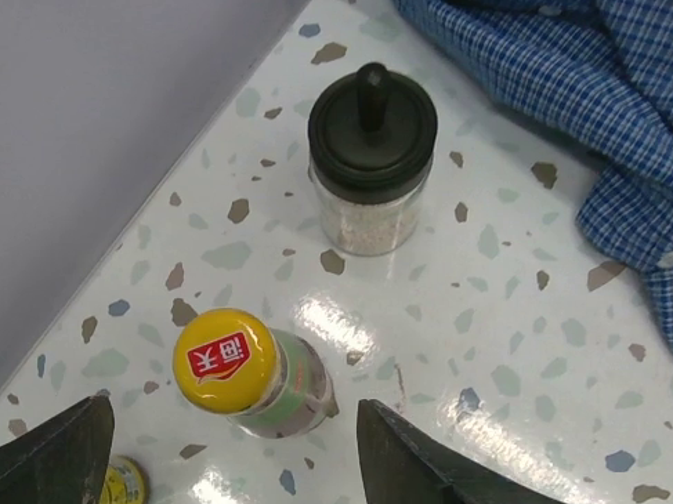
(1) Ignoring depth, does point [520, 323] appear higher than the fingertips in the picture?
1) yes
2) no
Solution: 1)
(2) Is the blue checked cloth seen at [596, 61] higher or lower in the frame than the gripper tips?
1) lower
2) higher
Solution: 2)
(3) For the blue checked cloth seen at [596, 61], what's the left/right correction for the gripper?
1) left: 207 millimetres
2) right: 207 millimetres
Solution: 2)
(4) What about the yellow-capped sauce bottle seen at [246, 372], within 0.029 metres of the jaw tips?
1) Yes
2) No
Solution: 1)
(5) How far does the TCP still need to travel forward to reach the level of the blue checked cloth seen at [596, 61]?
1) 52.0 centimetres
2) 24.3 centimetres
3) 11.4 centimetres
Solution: 2)
